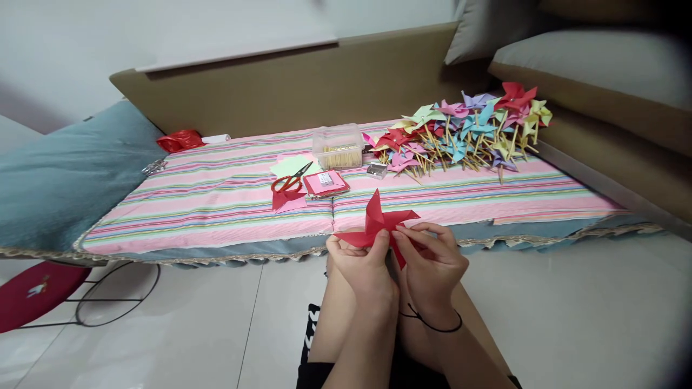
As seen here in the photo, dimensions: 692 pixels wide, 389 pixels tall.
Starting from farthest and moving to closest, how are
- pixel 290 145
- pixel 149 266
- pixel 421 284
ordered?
1. pixel 149 266
2. pixel 290 145
3. pixel 421 284

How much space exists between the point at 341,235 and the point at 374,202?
74 mm

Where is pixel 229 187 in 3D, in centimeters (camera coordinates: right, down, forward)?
(-39.0, -3.8, 61.2)

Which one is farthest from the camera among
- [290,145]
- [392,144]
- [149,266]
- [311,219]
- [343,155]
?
[149,266]

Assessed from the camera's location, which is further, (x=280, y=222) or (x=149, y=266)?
(x=149, y=266)

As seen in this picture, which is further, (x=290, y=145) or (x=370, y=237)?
(x=290, y=145)

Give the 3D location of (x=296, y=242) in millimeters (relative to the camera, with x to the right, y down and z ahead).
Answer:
(-133, 197, 542)

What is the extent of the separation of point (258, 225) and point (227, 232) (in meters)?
0.101

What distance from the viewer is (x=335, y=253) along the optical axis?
0.227 m

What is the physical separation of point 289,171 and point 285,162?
74 millimetres

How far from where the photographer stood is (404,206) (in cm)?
47.8

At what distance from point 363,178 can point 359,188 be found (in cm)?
5.5

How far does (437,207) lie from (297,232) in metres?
0.394

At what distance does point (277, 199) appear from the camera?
0.514 m

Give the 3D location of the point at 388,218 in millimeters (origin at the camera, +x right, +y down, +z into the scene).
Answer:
(63, 39, 219)

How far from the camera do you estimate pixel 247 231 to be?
48.7 centimetres

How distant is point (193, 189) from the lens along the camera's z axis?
643 millimetres

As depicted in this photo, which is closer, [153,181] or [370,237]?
[370,237]

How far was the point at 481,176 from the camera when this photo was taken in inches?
20.58

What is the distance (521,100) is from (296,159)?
2.263ft

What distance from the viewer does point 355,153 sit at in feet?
2.130

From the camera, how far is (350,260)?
21.2cm

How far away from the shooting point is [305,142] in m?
0.736
